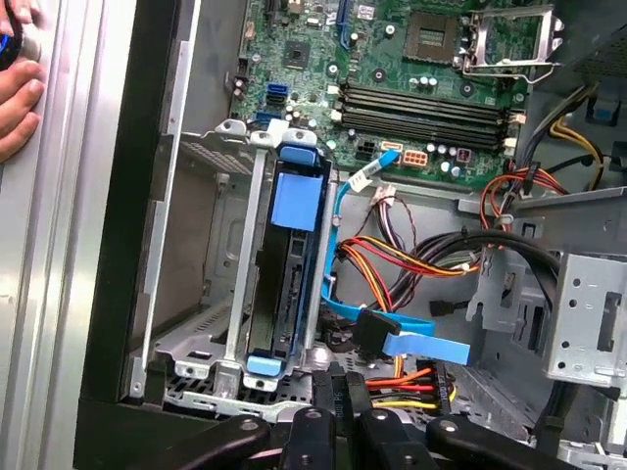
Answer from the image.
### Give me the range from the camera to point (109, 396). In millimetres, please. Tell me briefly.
From the viewpoint of this photo, point (109, 396) is 179 mm away.

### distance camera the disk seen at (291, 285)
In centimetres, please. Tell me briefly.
In this image, the depth of the disk seen at (291, 285) is roughly 19.6 cm.

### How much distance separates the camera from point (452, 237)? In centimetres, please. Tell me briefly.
From the lens, point (452, 237) is about 29.0 cm away.

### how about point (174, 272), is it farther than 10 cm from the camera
yes

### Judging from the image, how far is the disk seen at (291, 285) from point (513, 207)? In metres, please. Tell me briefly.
Point (513, 207) lies at a distance from the disk seen at (291, 285) of about 0.205 m.

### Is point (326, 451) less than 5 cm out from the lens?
no

